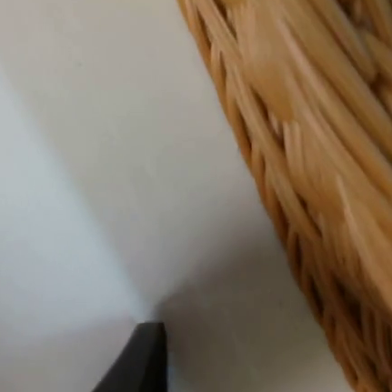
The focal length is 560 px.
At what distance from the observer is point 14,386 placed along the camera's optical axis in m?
0.113

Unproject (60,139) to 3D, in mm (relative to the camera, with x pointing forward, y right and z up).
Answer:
(118, -29, 12)

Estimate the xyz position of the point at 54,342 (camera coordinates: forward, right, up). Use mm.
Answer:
(117, -30, -31)

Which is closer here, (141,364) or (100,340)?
(141,364)

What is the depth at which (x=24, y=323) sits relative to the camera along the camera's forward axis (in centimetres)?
11.4

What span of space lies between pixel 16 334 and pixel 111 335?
0.066ft

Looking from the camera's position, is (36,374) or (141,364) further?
(36,374)

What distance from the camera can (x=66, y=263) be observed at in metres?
0.119

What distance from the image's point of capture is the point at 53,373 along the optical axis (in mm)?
117

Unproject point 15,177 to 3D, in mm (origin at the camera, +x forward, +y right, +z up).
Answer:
(114, -37, 4)

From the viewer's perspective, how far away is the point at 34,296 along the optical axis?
11.5 centimetres

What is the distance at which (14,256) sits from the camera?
113mm

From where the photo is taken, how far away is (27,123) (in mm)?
115

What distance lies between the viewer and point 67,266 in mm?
119

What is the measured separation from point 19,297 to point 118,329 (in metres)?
0.023

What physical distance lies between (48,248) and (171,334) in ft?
0.107

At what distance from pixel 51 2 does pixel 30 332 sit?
68 mm

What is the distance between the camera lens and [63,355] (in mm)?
118

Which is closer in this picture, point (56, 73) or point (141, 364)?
point (141, 364)
